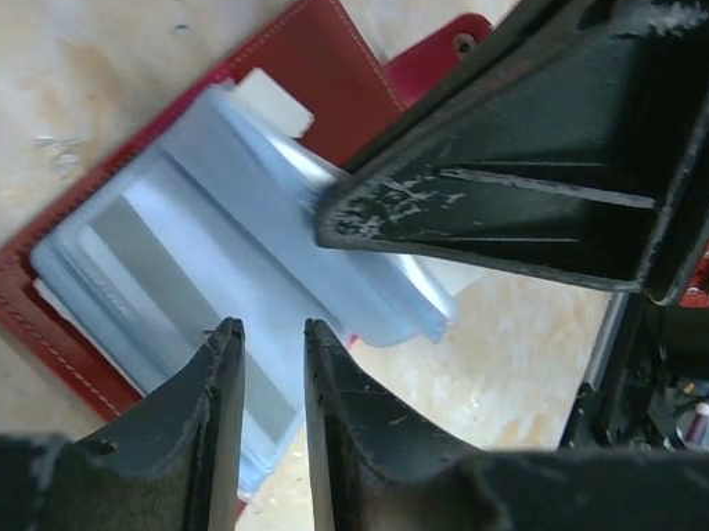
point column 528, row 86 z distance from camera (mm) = 132
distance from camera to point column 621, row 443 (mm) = 355
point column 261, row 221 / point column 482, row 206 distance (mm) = 57
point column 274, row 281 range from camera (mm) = 171
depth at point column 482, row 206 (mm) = 154
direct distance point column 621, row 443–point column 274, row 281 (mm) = 267
